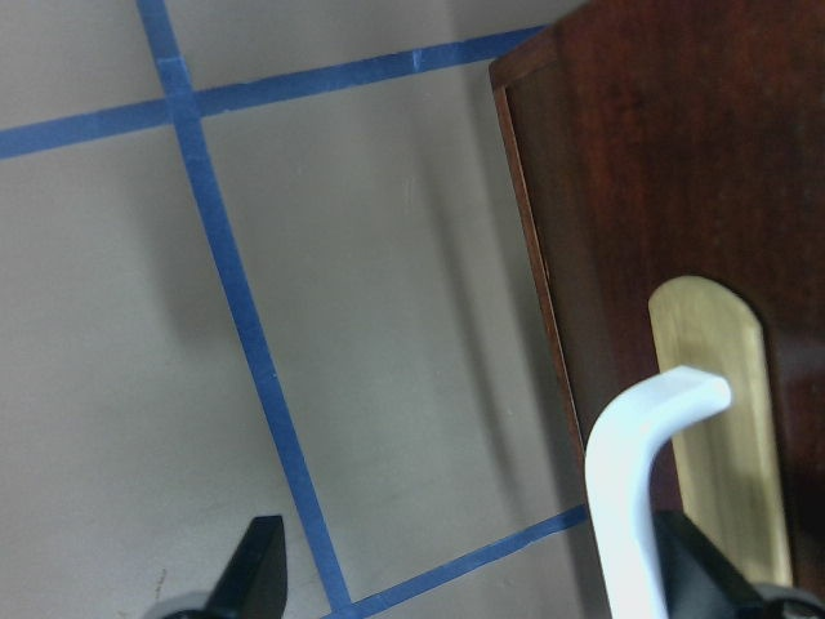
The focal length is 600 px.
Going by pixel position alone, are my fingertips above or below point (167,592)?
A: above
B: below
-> A
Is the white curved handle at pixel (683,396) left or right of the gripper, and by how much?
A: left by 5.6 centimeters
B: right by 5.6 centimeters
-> B
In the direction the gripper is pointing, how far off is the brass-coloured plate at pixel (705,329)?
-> 0.6 centimeters
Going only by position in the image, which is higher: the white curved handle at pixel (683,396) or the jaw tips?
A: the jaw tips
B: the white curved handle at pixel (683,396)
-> B
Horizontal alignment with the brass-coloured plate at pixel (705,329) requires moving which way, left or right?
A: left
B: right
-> B
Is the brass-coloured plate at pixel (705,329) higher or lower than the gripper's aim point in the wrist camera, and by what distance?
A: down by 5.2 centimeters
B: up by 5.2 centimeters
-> B
